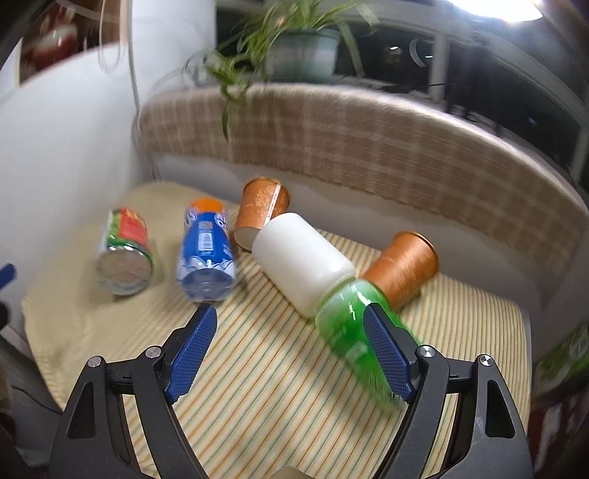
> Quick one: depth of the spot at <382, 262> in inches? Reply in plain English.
The z-distance from the camera to the spot at <382, 262> is 9 inches.
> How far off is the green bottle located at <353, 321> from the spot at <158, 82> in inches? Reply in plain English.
A straight line from the spot at <158, 82> to the green bottle located at <353, 321> would be 27 inches long.
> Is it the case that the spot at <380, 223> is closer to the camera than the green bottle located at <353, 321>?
Nope
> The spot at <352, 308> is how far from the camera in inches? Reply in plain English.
The depth of the spot at <352, 308> is 7 inches.
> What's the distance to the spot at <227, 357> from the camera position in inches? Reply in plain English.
The z-distance from the camera to the spot at <227, 357> is 8 inches.
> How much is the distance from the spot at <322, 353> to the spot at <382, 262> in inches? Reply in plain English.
From the spot at <322, 353> to the spot at <382, 262> it is 4 inches.
